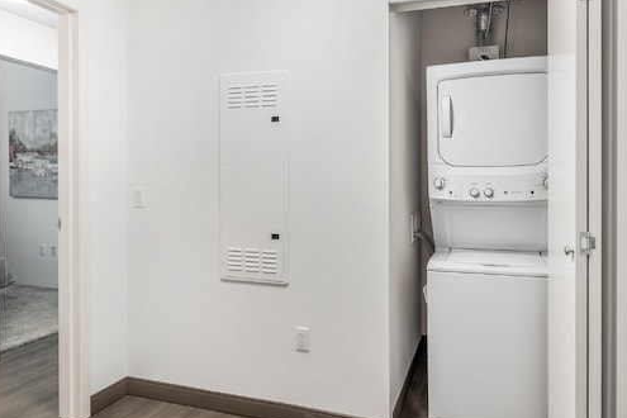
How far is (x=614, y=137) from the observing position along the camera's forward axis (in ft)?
5.44

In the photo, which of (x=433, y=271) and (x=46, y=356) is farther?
(x=46, y=356)

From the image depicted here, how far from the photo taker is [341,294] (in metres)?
2.40

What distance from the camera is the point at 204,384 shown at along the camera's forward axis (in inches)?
105

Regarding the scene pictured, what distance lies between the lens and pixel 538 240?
2676 mm

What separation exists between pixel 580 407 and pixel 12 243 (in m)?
5.75

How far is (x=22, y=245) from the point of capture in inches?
213

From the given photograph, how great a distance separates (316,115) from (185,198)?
2.86ft

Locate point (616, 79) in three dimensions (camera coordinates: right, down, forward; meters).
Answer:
(1.01, -0.43, 1.64)

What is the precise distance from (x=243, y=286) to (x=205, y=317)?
0.30 metres

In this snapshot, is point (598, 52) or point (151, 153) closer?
point (598, 52)

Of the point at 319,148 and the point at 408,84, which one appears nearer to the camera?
the point at 319,148

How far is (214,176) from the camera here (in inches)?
104

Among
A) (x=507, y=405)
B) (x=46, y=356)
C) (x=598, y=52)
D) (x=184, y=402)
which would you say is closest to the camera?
(x=598, y=52)

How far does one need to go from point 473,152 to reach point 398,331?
1027 mm

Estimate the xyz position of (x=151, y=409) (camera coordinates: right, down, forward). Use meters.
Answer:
(-0.89, 1.10, 2.65)

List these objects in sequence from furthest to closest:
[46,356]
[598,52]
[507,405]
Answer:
1. [46,356]
2. [507,405]
3. [598,52]

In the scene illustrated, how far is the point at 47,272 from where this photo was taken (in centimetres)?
530

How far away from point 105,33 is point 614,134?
8.11 ft

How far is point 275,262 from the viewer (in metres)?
2.52

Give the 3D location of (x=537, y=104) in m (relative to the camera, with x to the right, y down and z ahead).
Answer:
(1.14, -0.53, 2.49)

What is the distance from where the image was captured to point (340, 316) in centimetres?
240

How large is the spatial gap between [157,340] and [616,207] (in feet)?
7.73
